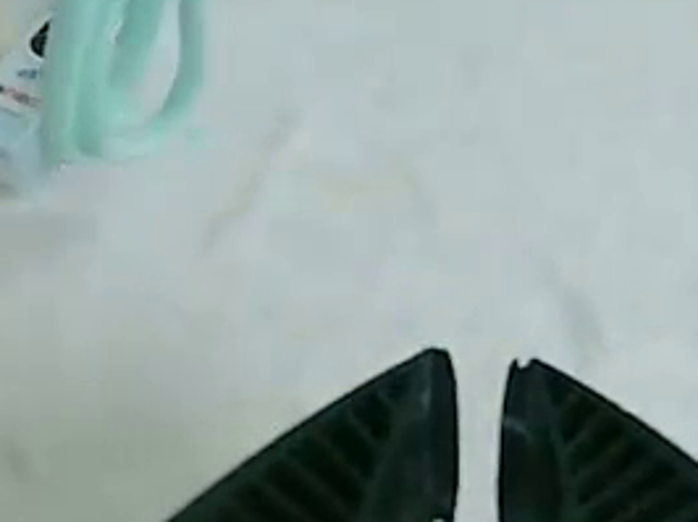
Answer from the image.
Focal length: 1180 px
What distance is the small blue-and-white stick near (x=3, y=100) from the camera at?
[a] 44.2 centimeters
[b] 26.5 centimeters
[b] 26.5 centimeters
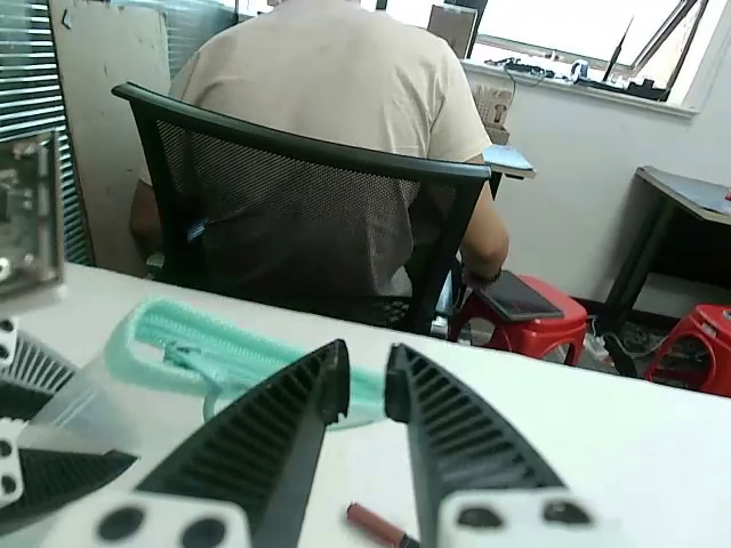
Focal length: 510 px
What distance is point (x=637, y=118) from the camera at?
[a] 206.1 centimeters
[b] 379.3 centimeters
[a] 206.1 centimeters
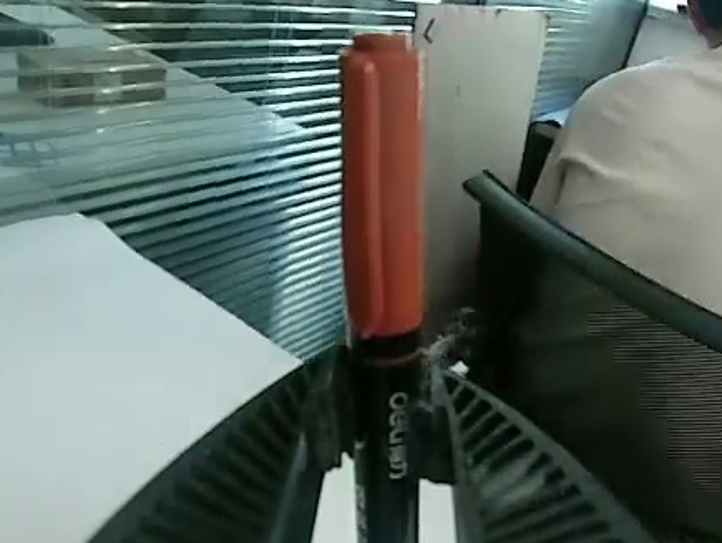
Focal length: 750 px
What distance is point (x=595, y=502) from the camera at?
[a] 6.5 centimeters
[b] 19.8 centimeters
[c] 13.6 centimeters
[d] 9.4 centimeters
[d] 9.4 centimeters
